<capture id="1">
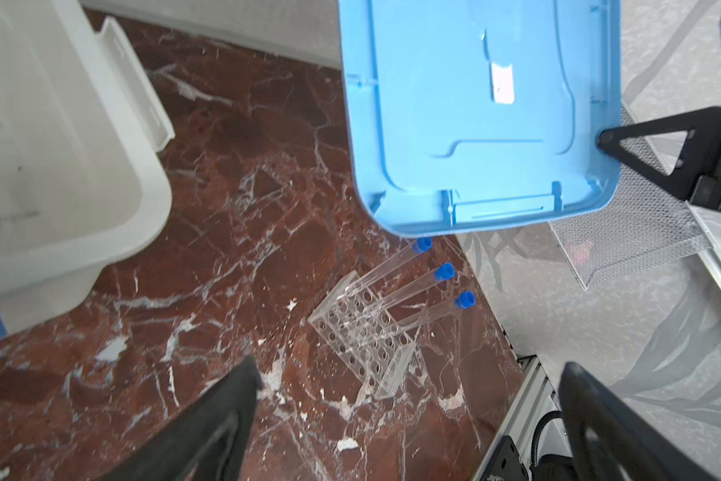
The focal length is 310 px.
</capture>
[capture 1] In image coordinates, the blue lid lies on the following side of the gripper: right.
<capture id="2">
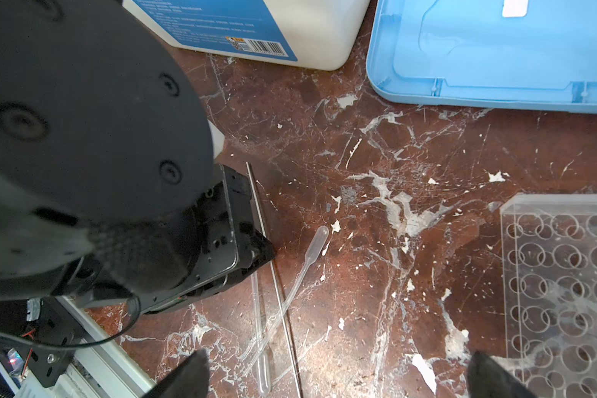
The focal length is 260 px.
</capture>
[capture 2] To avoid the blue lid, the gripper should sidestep left.
